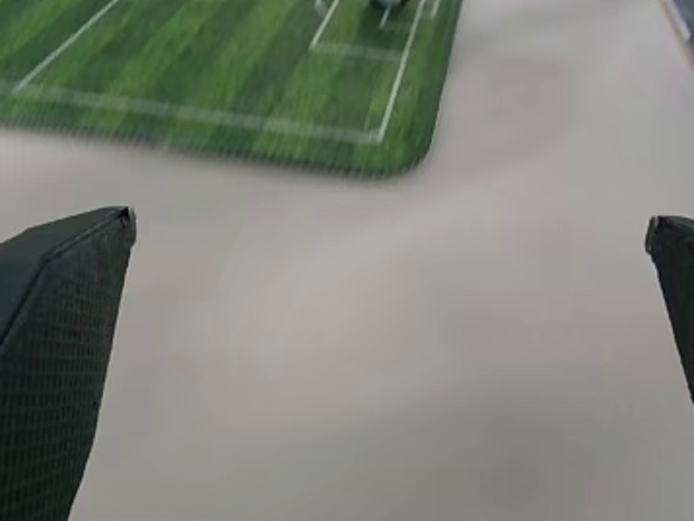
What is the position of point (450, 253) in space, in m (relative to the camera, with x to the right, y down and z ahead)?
(0.023, -0.002, 0.175)

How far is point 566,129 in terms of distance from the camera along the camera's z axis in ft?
0.71

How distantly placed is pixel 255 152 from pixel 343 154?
23 mm

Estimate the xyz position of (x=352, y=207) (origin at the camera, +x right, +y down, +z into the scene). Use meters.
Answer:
(0.001, -0.013, 0.186)

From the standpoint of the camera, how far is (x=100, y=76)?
0.23 metres

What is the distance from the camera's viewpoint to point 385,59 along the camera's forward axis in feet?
0.78

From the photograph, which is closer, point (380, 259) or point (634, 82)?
point (380, 259)

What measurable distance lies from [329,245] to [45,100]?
0.10 meters

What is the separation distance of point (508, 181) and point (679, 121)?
0.219ft

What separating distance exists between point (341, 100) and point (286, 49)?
0.118ft

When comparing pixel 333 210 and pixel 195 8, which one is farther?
pixel 195 8

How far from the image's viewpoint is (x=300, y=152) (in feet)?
0.66

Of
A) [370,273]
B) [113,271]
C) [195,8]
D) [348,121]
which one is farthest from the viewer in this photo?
[195,8]

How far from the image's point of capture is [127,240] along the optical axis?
102 millimetres

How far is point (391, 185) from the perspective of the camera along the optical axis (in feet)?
0.63

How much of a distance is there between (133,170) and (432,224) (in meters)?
0.08

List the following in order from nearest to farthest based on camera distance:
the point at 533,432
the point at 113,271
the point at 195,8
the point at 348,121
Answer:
the point at 113,271 < the point at 533,432 < the point at 348,121 < the point at 195,8

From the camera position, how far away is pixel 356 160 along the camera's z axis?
19.8 cm

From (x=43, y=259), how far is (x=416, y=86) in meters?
0.17

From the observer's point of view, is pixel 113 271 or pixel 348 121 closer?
pixel 113 271

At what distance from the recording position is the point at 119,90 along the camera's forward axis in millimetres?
220

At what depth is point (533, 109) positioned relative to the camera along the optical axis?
0.22 meters

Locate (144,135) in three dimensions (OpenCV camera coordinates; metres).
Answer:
(-0.054, -0.034, 0.204)
